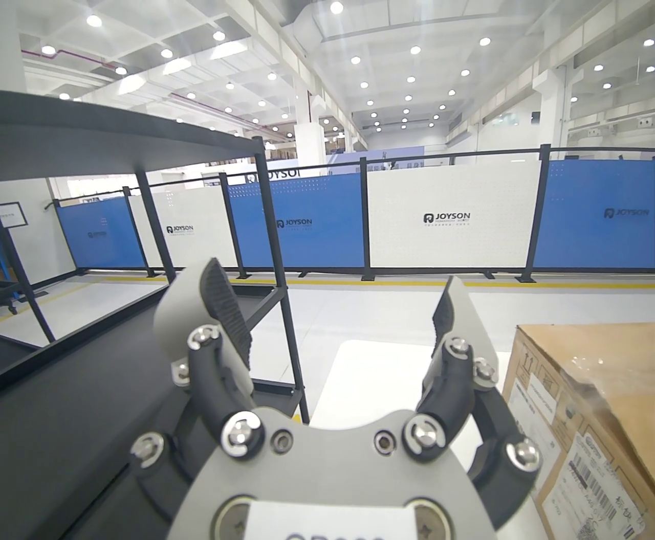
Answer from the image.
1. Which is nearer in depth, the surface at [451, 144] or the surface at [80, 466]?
the surface at [80, 466]
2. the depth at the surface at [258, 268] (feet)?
9.4 feet
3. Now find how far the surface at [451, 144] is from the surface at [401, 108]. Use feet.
4.4 feet
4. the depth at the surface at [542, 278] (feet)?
7.5 feet
